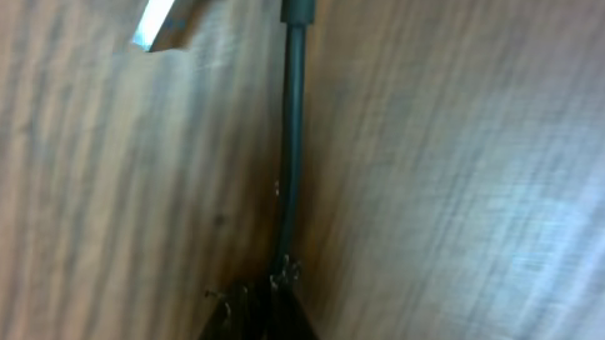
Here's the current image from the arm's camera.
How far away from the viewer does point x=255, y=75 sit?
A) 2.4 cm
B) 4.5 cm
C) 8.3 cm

C

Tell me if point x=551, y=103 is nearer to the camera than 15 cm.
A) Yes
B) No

A

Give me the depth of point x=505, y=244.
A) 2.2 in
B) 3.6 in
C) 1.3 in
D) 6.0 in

B

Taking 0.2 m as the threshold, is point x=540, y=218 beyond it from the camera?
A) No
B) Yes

A

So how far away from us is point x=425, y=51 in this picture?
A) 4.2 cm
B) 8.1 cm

B

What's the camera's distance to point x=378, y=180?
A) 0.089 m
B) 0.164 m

A

